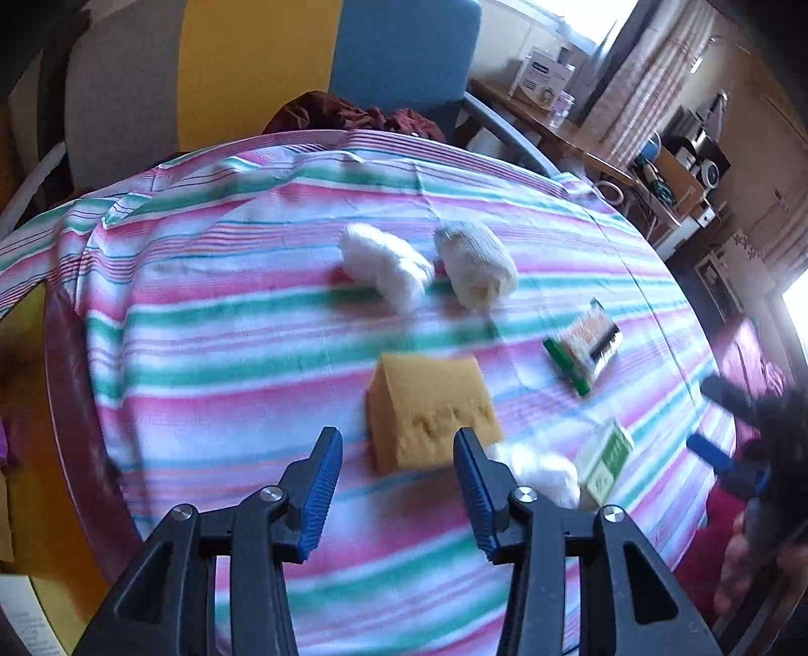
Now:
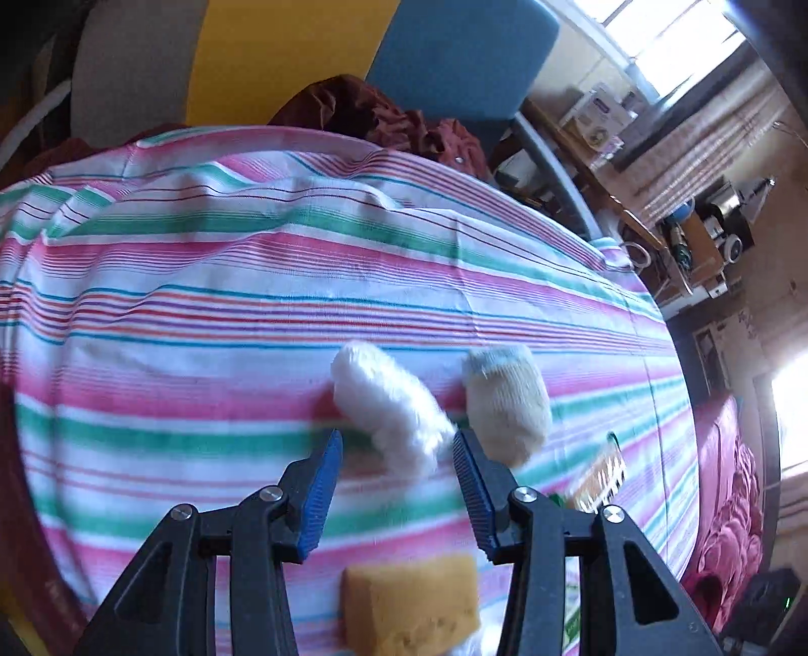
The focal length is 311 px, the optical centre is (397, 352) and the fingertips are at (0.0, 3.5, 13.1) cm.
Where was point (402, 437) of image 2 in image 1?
[392, 266]
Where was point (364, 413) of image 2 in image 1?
[365, 265]
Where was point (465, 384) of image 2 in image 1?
[441, 256]
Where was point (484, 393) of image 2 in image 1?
[451, 249]
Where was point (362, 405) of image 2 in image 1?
[363, 259]
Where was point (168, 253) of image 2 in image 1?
[213, 210]
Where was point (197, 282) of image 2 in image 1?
[238, 218]
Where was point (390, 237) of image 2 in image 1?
[367, 180]
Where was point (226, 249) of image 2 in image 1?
[255, 199]
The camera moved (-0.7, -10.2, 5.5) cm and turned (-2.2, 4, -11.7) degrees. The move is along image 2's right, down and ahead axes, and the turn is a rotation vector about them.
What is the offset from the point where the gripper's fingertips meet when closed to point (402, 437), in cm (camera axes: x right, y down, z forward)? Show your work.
Match in image 1: (392, 266)
Lens distortion: small
Without the rotation = (392, 266) rotated by (2.2, -4, 11.7) degrees = (389, 251)
Parallax in y = 251 − 437 = -186 px
Pixels from centre = 251 − 352 = -101 px
Depth = (focal length × move down − pixels from centre × move ahead) ÷ parallax = (311 × (-10.2) − (-101) × 5.5) ÷ (-186) = (-3172.2 − (-555.5)) ÷ (-186) = -2616.7 ÷ (-186) = 14.1 cm
Right of the camera ≈ 0.2 cm
Down from the camera ≈ 4.0 cm
From the fingertips = (right, down, depth) − fingertips = (0.2, 4.0, 14.1) − (0.0, 3.5, 13.1) = (0.2, 0.5, 1.0) cm
Between the fingers? maybe
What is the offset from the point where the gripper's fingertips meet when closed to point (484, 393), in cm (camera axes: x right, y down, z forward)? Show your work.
Match in image 1: (451, 249)
Lens distortion: small
Without the rotation = (451, 249) rotated by (2.2, -4, 11.7) degrees = (450, 248)
Parallax in y = 248 − 393 = -145 px
Pixels from centre = 248 − 352 = -104 px
Depth = (focal length × move down − pixels from centre × move ahead) ÷ parallax = (311 × (-10.2) − (-104) × 5.5) ÷ (-145) = (-3172.2 − (-572)) ÷ (-145) = -2600.2 ÷ (-145) = 17.9 cm
Right of the camera ≈ 5.2 cm
Down from the camera ≈ 2.5 cm
From the fingertips = (right, down, depth) − fingertips = (5.2, 2.5, 17.9) − (0.0, 3.5, 13.1) = (5.2, -1.0, 4.8) cm
Between the fingers? no
